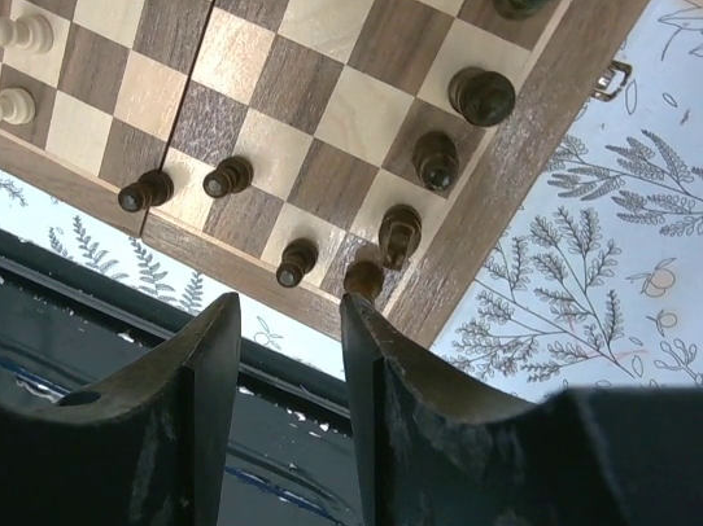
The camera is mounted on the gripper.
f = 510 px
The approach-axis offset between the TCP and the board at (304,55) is 4.1 inches.
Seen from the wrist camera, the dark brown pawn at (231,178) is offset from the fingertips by 0.9 inches to the left.
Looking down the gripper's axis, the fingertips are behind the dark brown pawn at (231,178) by 2.7 inches.
